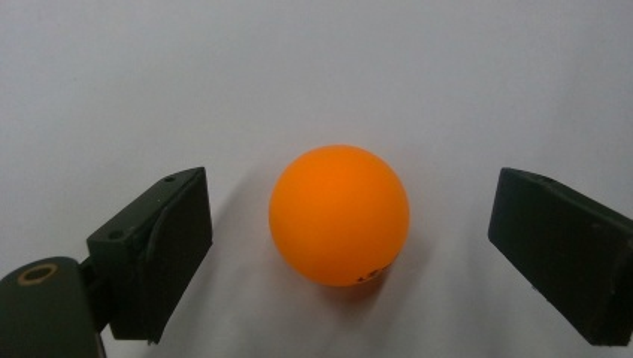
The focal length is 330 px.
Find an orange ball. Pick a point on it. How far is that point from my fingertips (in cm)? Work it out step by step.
Where the fingertips would meet: at (345, 184), depth ≈ 11.2 cm
Orange ball: at (339, 205), depth ≈ 7.9 cm
Forward = object depth - fingertip depth = 7.9 - 11.2 = -3.3 cm
Right of the fingertips ≈ -0.4 cm
Down from the fingertips ≈ 0.4 cm
Distance = sqrt(forward^2 + right^2 + down^2) = sqrt((-3.3)^2 + (-0.4)^2 + 0.4^2) = 3.3 cm
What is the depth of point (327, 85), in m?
0.140
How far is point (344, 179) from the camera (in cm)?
8.1
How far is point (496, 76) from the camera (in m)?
0.150
